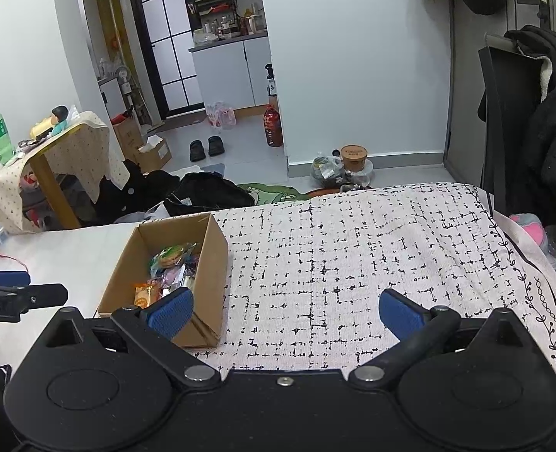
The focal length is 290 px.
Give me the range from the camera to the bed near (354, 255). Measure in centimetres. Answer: Roughly 46.8 cm.
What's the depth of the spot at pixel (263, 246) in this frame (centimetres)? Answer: Roughly 54.0 cm.
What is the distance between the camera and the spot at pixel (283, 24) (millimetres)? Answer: Roughly 1116 mm.
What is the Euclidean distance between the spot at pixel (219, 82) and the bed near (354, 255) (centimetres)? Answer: Roughly 245.2 cm.
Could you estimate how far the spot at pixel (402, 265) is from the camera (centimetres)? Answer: Roughly 42.5 cm.
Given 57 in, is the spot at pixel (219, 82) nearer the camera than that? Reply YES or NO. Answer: NO.
